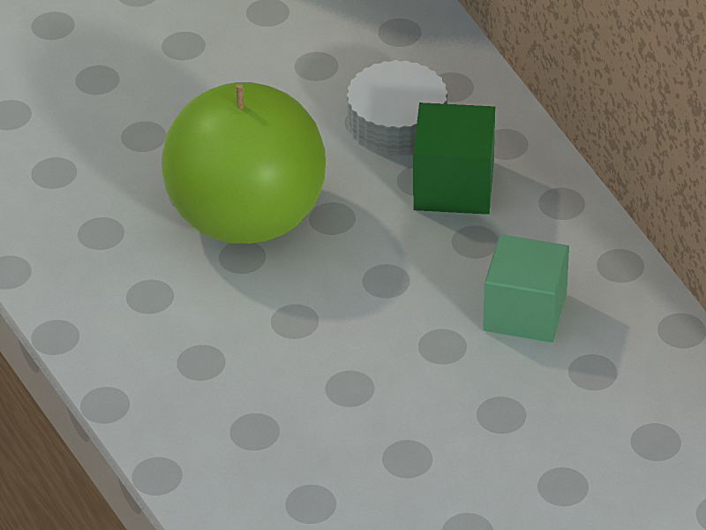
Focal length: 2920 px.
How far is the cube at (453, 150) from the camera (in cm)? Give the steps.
True span ≈ 4.1 cm
Opposite edges: (450, 211), (456, 104)
Span in pixels = sqrt((456 - 450)^2 + (211 - 104)^2) = 107 px
Distance = focal length * true span / span in pixels = 2920 * 4.1 / 107 = 111.9 cm
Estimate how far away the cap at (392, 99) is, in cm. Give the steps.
True span ≈ 4.1 cm
Opposite edges: (362, 145), (418, 63)
Span in pixels = sqrt((418 - 362)^2 + (145 - 63)^2) = 99 px
Distance = focal length * true span / span in pixels = 2920 * 4.1 / 99 = 120.9 cm
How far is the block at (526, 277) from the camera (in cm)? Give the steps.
True span ≈ 3.5 cm
Opposite edges: (517, 335), (533, 239)
Span in pixels = sqrt((533 - 517)^2 + (335 - 239)^2) = 97 px
Distance = focal length * true span / span in pixels = 2920 * 3.5 / 97 = 105.4 cm
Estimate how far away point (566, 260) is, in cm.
106.6
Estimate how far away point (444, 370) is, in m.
1.060
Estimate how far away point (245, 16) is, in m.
1.201
